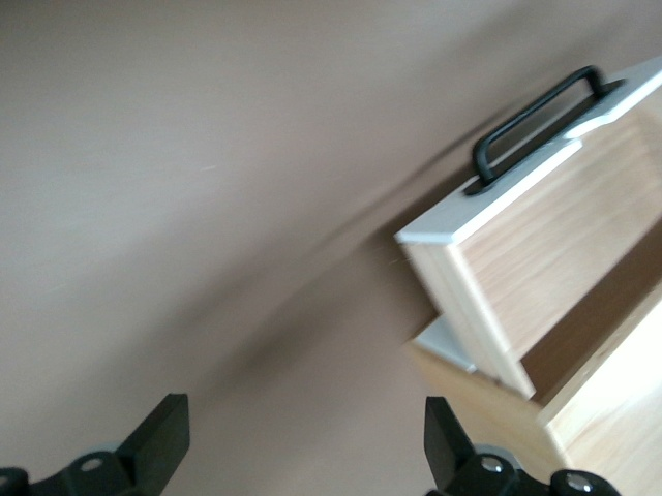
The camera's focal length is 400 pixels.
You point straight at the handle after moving 276 mm to the right and 227 mm up.
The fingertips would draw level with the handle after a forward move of 270 mm.
